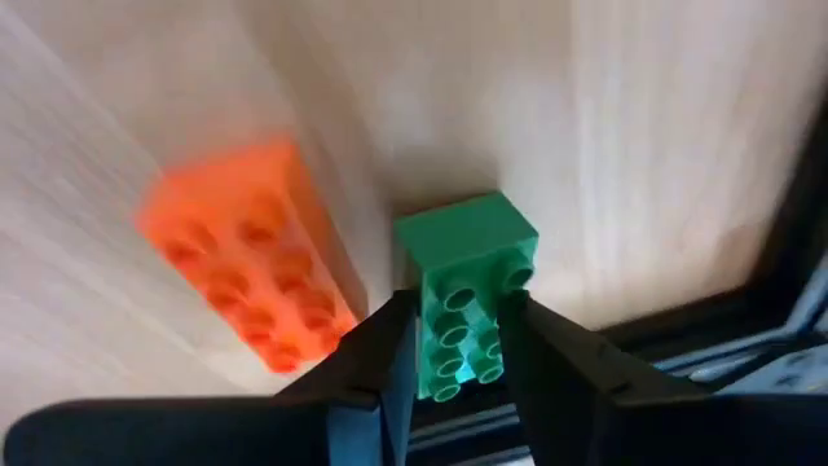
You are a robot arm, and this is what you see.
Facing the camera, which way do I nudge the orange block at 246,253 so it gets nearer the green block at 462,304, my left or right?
left

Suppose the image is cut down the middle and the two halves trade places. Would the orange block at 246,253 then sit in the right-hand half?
yes

